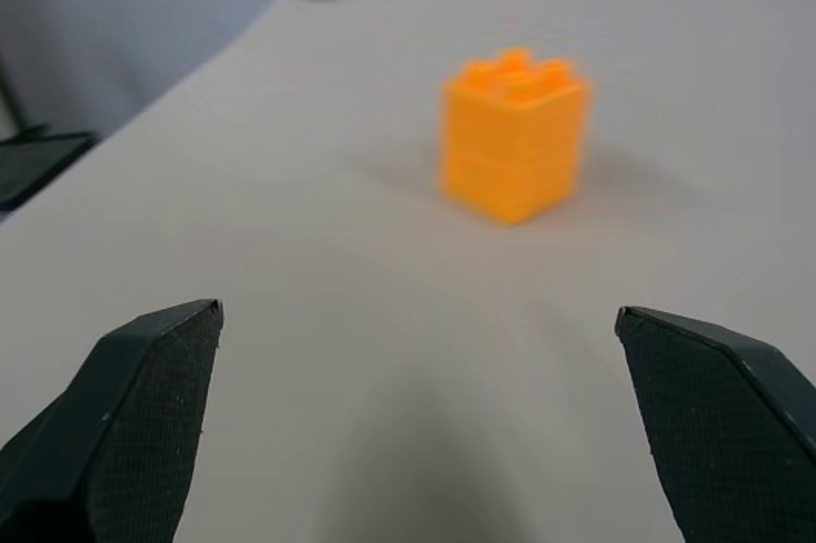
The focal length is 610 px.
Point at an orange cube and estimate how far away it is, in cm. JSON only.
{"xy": [515, 139], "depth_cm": 18.5}
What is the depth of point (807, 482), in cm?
6.1
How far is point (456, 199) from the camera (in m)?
0.209
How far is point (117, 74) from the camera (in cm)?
85.1
